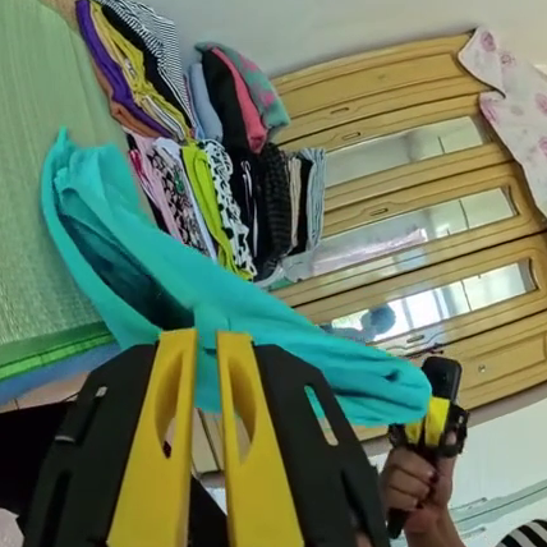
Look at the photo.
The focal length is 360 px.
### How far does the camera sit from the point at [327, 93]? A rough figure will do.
The point at [327, 93] sits about 89 inches away.

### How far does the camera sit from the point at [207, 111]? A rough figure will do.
The point at [207, 111] sits about 68 inches away.

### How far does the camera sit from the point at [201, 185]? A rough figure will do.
The point at [201, 185] sits about 45 inches away.

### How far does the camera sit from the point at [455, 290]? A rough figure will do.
The point at [455, 290] sits about 88 inches away.

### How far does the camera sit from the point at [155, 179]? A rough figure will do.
The point at [155, 179] sits about 44 inches away.

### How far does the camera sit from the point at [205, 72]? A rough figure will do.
The point at [205, 72] sits about 68 inches away.

